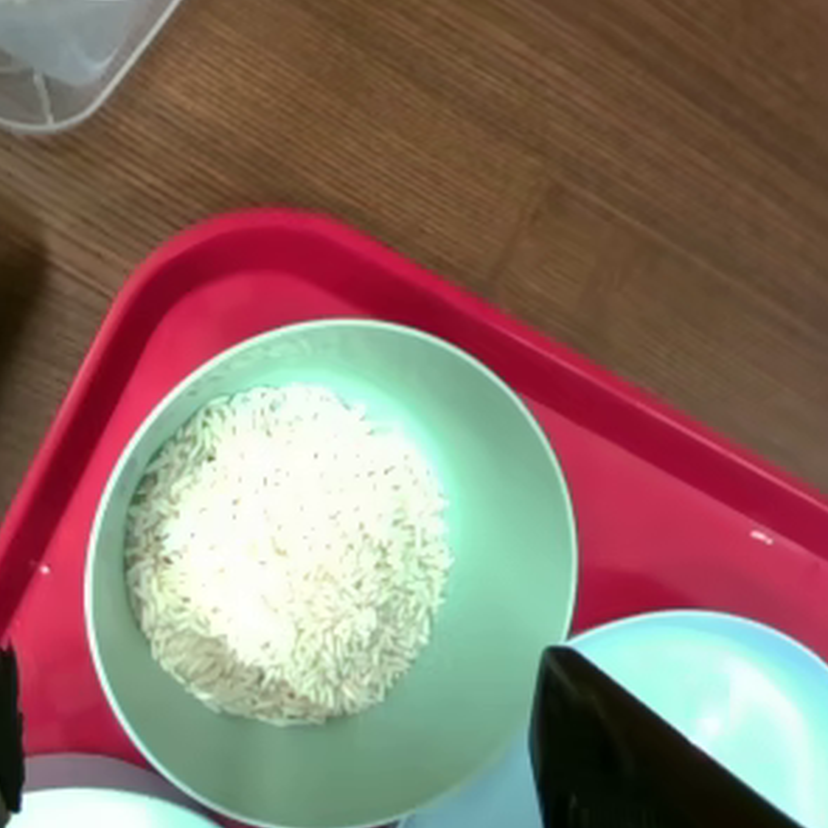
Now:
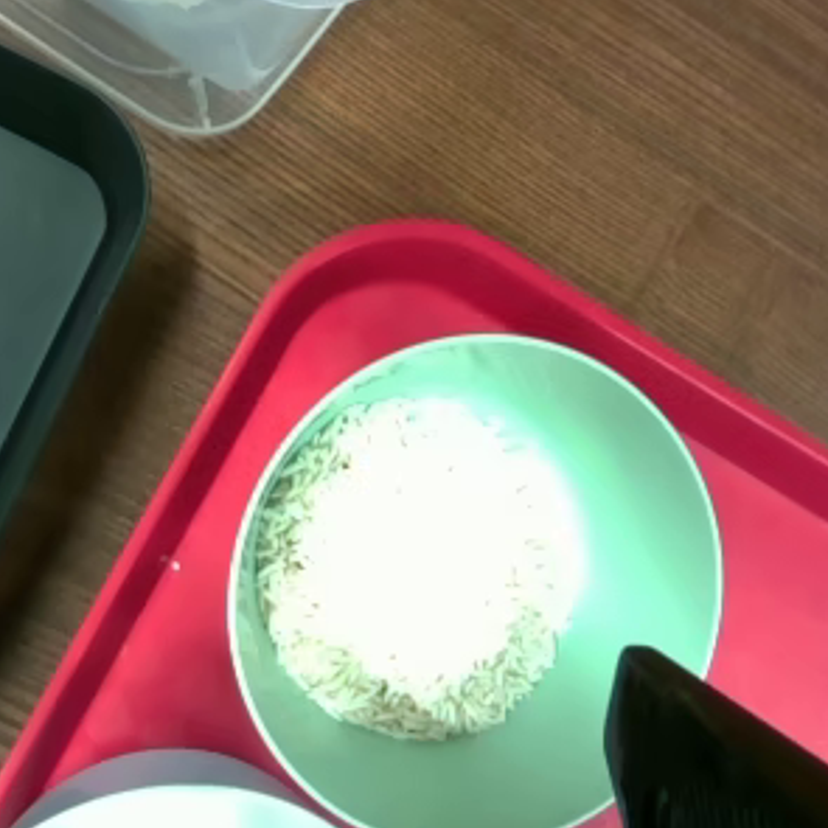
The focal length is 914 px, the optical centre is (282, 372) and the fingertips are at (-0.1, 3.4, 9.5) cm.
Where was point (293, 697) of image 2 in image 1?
[169, 692]
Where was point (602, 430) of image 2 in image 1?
[461, 410]
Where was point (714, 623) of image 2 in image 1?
[572, 586]
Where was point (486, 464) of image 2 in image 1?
[351, 448]
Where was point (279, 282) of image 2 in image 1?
[132, 277]
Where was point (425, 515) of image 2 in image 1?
[293, 502]
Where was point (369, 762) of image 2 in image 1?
[247, 750]
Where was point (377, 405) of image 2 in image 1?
[240, 396]
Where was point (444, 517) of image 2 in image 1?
[313, 503]
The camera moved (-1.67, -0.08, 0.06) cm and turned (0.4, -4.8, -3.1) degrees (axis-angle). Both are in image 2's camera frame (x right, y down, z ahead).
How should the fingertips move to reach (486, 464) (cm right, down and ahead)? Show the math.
Same point in image 1: (351, 448)
Lens distortion: small
Without the rotation = (351, 448) rotated by (-0.4, 4.8, 3.1) degrees = (424, 461)
Parallax in x = 424 - 486 = -62 px
Pixels from centre = 424 - 282 = 142 px
Depth = (focal length * move right - pixels from centre * move ahead) / parallax = (914 * (-1.67) - 142 * 0.06) / (-62) = (-1526.38 - 8.52) / (-62) = -1534.9 / (-62) = 24.8 cm
Right of the camera = (x - centre x) * depth / focal length = (486 - 282) * 24.8 / 914 = 5.5 cm
Down from the camera = (y - centre y) * depth / focal length = (464 - 372) * 24.8 / 914 = 2.5 cm
Offset = (right, down, depth) - fingertips = (5.5, 2.5, 24.8) - (-0.1, 3.4, 9.5) = (5.6, -0.9, 15.3) cm
Between the fingers? no
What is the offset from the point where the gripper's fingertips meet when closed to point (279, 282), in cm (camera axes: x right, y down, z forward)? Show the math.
Same point in image 1: (132, 277)
Lens distortion: small
Without the rotation = (132, 277) rotated by (-0.4, 4.8, 3.1) degrees = (215, 279)
Parallax in x = 215 - 279 = -64 px
Pixels from centre = 215 - 282 = -67 px
Depth = (focal length * move right - pixels from centre * move ahead) / parallax = (914 * (-1.67) - (-67) * 0.06) / (-64) = (-1526.38 - (-4.02)) / (-64) = -1522.36 / (-64) = 23.8 cm
Right of the camera = (x - centre x) * depth / focal length = (279 - 282) * 23.8 / 914 = -0.1 cm
Down from the camera = (y - centre y) * depth / focal length = (282 - 372) * 23.8 / 914 = -2.3 cm
Offset = (right, down, depth) - fingertips = (-0.1, -2.3, 23.8) - (-0.1, 3.4, 9.5) = (0.0, -5.7, 14.3) cm
Between the fingers? no
